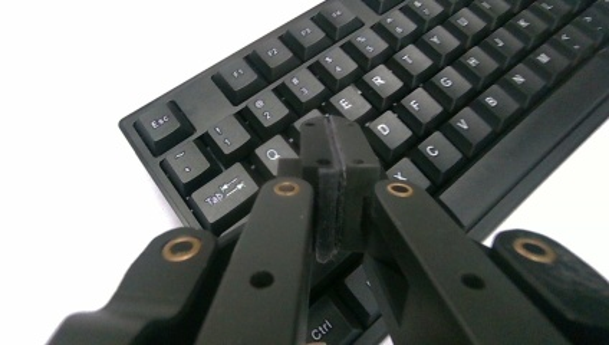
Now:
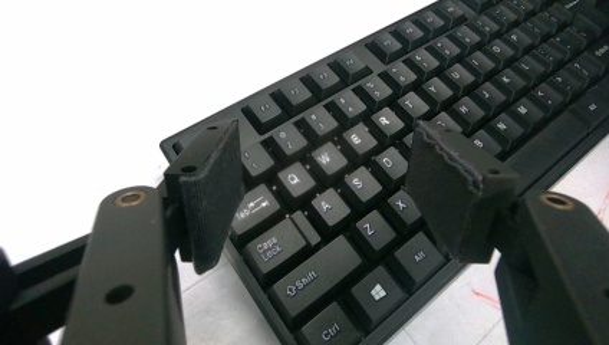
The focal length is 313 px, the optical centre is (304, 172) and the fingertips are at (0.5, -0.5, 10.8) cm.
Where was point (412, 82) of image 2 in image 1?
[412, 33]
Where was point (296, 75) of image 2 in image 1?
[274, 33]
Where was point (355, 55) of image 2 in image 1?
[343, 5]
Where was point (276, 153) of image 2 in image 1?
[253, 125]
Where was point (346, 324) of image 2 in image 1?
[342, 321]
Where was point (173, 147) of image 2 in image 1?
[133, 126]
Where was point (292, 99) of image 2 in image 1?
[269, 62]
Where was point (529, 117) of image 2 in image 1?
[552, 66]
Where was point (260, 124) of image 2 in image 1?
[233, 93]
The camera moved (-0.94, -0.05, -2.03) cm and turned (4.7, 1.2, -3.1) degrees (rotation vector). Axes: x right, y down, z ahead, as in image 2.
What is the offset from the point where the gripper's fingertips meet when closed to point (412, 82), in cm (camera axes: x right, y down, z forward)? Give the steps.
In image 1: (412, 33)
Lens distortion: small
Corrected for the turn = (412, 33) rotated by (-4.7, -1.2, 3.1) degrees = (408, 69)
Disparity in y = 69 - 82 = -13 px
Pixels from centre = 69 - 172 = -103 px
Depth = (focal length · move down - pixels from centre · move ahead) / disparity = (313 · (-0.05) - (-103) · (-2.03)) / (-13) = (-15.65 - 209.09) / (-13) = -224.74 / (-13) = 17.3 cm
Right of the camera = (x - centre x) · depth / focal length = (412 - 304) · 17.3 / 313 = 6.0 cm
Down from the camera = (y - centre y) · depth / focal length = (82 - 172) · 17.3 / 313 = -5.0 cm
Offset = (right, down, depth) - fingertips = (6.0, -5.0, 17.3) - (0.5, -0.5, 10.8) = (5.5, -4.5, 6.5) cm
Between the fingers? no
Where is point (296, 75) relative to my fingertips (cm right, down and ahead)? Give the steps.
In image 1: (274, 33)
Lens distortion: small
Corrected for the turn = (274, 33) rotated by (-4.7, -1.2, 3.1) degrees = (275, 61)
Disparity in x = 275 - 296 = -21 px
Pixels from centre = 275 - 304 = -29 px
Depth = (focal length · move right - pixels from centre · move ahead) / disparity = (313 · (-0.94) - (-29) · (-2.03)) / (-21) = (-294.22 - 58.87) / (-21) = -353.09 / (-21) = 16.8 cm
Right of the camera = (x - centre x) · depth / focal length = (296 - 304) · 16.8 / 313 = -0.4 cm
Down from the camera = (y - centre y) · depth / focal length = (75 - 172) · 16.8 / 313 = -5.2 cm
Offset = (right, down, depth) - fingertips = (-0.4, -5.2, 16.8) - (0.5, -0.5, 10.8) = (-0.9, -4.7, 6.0) cm
Between the fingers? no
